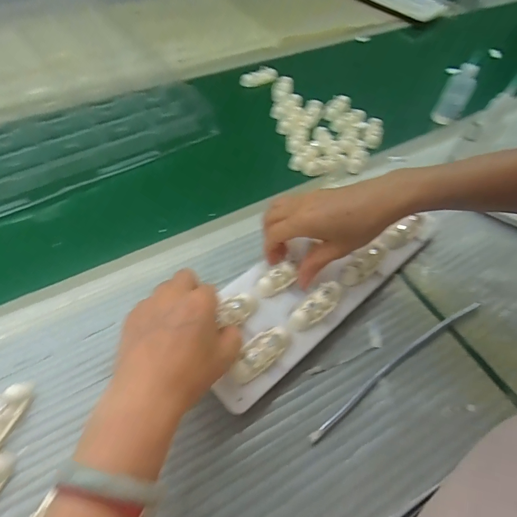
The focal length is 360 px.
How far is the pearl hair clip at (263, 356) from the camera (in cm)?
31.1
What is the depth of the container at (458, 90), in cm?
56.4
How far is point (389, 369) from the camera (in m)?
0.339
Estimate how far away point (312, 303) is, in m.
0.335
